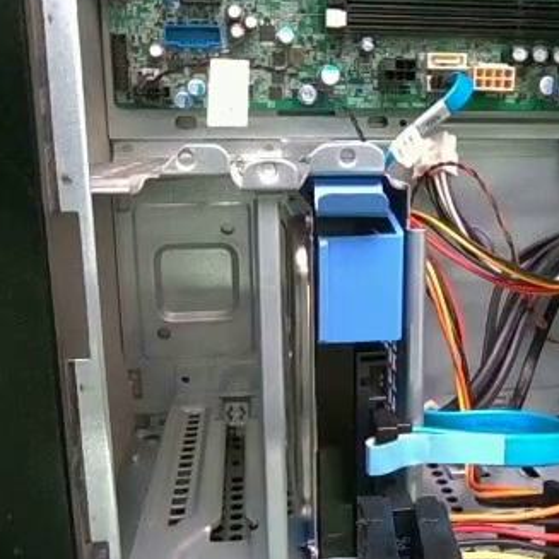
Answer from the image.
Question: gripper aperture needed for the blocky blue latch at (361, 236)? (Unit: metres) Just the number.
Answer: 0.020

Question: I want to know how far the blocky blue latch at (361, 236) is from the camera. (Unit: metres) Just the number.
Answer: 0.162

